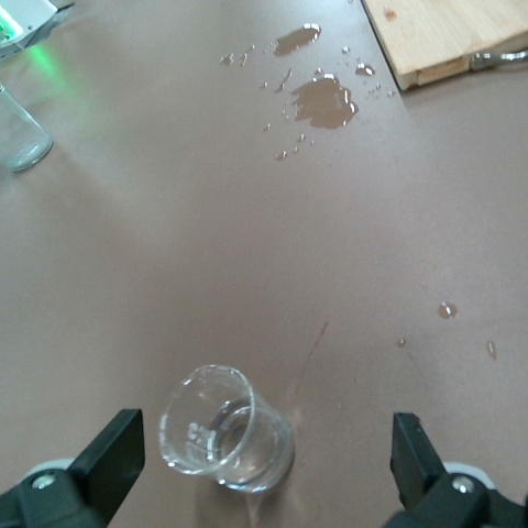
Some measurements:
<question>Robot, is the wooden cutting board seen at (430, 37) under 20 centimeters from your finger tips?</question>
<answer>No</answer>
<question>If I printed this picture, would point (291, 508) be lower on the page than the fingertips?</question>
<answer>Yes</answer>
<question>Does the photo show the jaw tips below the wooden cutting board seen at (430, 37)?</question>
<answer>Yes</answer>
